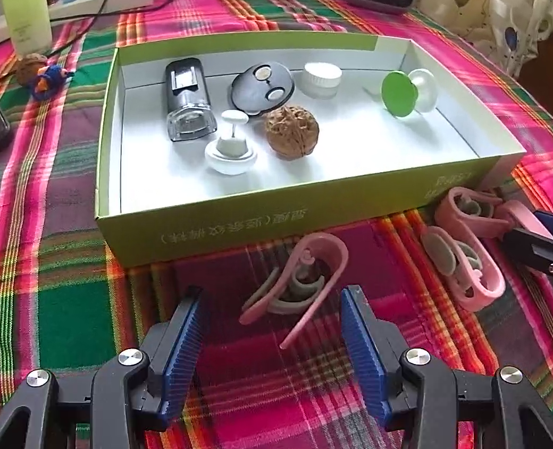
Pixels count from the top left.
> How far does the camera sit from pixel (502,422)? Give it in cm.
approx. 4.7 cm
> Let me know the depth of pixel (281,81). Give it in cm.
approx. 18.5 cm
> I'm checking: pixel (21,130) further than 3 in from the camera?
yep
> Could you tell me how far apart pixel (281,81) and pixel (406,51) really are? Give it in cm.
approx. 14.3 cm
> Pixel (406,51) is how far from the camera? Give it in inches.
approx. 9.6 in
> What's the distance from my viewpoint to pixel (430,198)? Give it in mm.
approx. 163 mm
